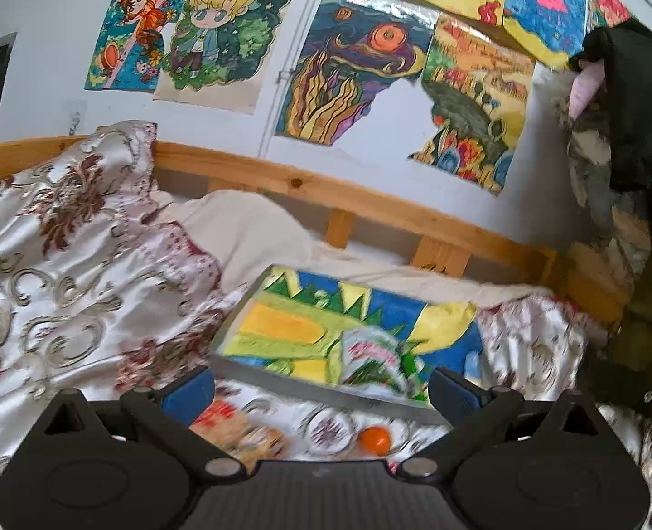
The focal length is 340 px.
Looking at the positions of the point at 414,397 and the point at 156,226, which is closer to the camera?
the point at 414,397

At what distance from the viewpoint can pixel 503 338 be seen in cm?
50.6

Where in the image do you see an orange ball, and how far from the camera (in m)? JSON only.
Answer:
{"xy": [374, 440], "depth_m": 0.300}

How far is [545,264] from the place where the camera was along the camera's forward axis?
2.208ft

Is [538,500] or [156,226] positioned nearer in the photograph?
[538,500]

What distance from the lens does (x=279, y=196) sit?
0.665 metres

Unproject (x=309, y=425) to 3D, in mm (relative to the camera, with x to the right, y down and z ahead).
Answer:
(-17, 168, 326)

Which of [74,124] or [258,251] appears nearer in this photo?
[258,251]

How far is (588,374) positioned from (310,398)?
16.32 inches

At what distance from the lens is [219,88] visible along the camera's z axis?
64.4 centimetres

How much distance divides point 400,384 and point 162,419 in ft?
1.162

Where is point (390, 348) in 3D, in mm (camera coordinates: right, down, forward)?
(90, 114, 449)

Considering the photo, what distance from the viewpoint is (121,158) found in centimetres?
45.7

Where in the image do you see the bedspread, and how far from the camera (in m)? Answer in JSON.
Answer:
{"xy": [70, 268], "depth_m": 0.364}

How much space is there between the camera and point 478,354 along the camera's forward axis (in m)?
0.450

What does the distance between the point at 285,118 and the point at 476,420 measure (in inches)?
27.68

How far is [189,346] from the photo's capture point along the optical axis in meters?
0.347

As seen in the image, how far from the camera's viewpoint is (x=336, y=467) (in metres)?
0.057

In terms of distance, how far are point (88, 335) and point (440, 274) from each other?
0.616 meters
